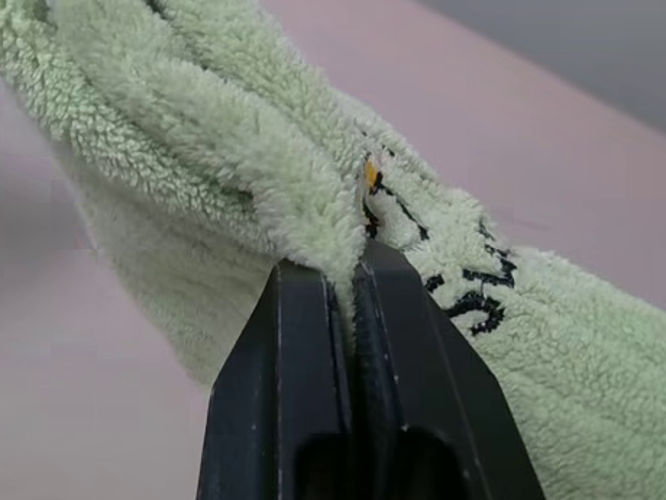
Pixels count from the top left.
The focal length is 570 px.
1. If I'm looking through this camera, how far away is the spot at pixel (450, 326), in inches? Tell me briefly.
In camera coordinates, the spot at pixel (450, 326) has a depth of 2.9 inches.
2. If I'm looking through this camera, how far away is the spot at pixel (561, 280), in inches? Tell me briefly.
In camera coordinates, the spot at pixel (561, 280) has a depth of 4.5 inches.
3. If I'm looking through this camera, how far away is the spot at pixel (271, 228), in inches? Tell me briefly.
In camera coordinates, the spot at pixel (271, 228) has a depth of 3.3 inches.
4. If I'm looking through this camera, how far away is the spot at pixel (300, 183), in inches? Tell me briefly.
In camera coordinates, the spot at pixel (300, 183) has a depth of 3.3 inches.
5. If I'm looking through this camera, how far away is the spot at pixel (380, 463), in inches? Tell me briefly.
In camera coordinates, the spot at pixel (380, 463) has a depth of 2.6 inches.
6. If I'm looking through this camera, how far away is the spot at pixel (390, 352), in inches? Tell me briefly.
In camera coordinates, the spot at pixel (390, 352) has a depth of 2.7 inches.
